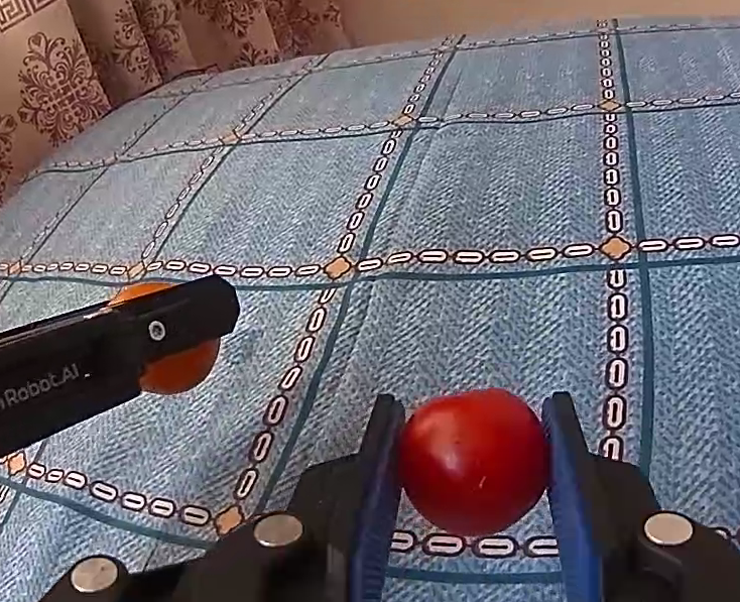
### Looking at this photo, what's the depth of the surface at (535, 185) (mm)? No need to be exact. Just the number.
294

### The surface at (224, 229) or the surface at (38, 522): which one is farther away from the camera?
surface at (224, 229)

### Say the depth of the surface at (410, 459). (Unit: mm) No need to be exact. Just the number.
111

### the surface at (254, 48) or the surface at (336, 275) nearer to camera
surface at (336, 275)

